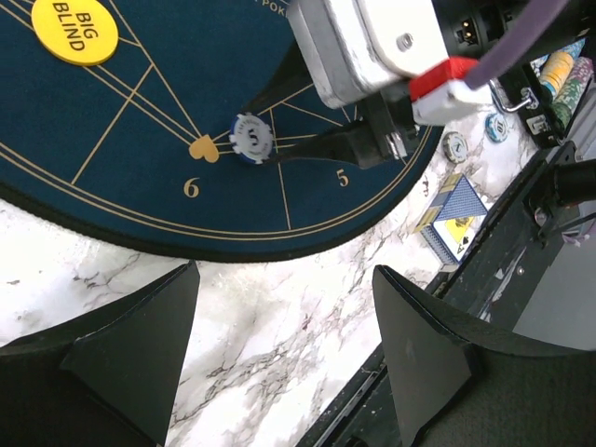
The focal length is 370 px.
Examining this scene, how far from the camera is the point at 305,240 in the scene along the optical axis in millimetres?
333

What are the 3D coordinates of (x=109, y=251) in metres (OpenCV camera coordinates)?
(-0.134, 0.017, 0.254)

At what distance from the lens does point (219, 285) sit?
11.51 inches

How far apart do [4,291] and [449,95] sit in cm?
26.6

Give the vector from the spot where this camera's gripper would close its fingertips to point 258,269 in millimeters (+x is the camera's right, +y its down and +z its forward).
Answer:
(-30, 17, 162)

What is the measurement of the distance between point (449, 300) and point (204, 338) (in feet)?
0.970

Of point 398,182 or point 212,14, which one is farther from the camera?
point 398,182

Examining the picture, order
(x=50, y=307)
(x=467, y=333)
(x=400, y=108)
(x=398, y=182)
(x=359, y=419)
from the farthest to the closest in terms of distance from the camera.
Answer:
(x=398, y=182), (x=359, y=419), (x=50, y=307), (x=400, y=108), (x=467, y=333)

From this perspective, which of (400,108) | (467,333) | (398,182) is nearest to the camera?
(467,333)

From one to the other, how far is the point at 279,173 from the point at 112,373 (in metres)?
0.257

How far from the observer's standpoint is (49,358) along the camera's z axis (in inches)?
2.41

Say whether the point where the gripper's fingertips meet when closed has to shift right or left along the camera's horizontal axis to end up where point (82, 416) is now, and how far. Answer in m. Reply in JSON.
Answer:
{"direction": "left", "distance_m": 0.036}

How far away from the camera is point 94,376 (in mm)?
74

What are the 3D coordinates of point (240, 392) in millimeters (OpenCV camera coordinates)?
(-49, 133, 294)

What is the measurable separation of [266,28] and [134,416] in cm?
33.1

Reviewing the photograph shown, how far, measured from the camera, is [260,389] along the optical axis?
0.996ft

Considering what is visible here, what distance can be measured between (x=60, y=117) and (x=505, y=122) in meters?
0.534

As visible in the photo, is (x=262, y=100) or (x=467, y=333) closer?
(x=467, y=333)

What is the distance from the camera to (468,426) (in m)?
0.069

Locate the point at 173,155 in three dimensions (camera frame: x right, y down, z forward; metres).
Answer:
(-0.098, -0.056, 0.278)

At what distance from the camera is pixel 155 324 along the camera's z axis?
4.16 inches

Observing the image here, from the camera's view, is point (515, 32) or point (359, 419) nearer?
point (515, 32)

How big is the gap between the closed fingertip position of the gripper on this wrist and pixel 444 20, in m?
0.152

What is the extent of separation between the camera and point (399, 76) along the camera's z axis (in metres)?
0.125

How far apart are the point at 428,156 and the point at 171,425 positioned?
374mm

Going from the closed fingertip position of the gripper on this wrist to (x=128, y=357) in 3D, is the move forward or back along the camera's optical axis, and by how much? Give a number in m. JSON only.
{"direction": "back", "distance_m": 0.060}

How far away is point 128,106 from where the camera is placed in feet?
0.867
